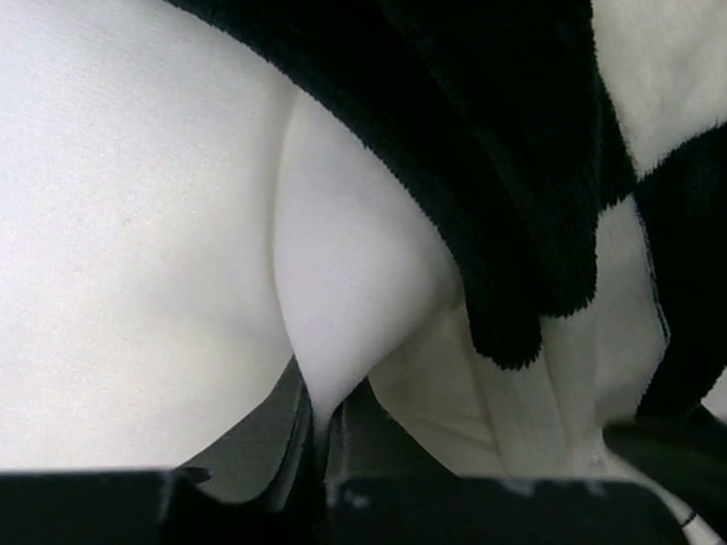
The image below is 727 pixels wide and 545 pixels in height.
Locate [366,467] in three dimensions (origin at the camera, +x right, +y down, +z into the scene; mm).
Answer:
(0, 26, 76)

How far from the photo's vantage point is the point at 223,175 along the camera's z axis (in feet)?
0.54

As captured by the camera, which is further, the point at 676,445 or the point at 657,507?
the point at 676,445

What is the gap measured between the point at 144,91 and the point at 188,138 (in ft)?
0.05

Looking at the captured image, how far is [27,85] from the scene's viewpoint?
0.15 m

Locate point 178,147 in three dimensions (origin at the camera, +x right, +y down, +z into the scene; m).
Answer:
(-0.051, -0.035, 0.161)

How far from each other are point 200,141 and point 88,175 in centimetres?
3.2

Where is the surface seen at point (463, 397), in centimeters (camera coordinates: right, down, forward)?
(3.3, 4.1, 18.8)

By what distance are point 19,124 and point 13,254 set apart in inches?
1.44

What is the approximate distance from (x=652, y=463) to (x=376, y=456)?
11.6 centimetres

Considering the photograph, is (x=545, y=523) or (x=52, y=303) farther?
(x=52, y=303)

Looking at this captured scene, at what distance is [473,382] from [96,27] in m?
0.15

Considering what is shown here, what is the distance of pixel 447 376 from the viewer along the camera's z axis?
0.19 m

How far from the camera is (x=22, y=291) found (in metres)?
0.17

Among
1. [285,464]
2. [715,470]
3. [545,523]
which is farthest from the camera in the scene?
[715,470]

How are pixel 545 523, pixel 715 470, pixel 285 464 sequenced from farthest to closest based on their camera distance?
pixel 715 470, pixel 285 464, pixel 545 523

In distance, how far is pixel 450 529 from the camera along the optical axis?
0.101ft

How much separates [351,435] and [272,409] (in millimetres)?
19

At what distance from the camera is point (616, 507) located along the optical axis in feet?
0.10

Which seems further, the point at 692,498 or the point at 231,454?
the point at 692,498

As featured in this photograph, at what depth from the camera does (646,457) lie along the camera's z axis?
16.1cm

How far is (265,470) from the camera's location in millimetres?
74

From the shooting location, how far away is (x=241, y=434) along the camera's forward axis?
0.297 ft
